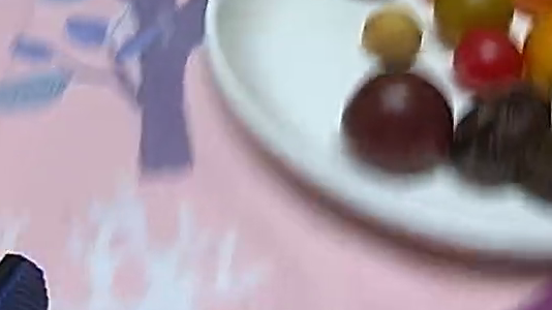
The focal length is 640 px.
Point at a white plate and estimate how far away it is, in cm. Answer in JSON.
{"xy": [285, 56], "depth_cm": 29.4}
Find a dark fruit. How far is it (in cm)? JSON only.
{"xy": [400, 121], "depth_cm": 22.0}
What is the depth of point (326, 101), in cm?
27.4
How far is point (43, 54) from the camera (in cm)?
30.7
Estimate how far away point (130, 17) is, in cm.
33.0
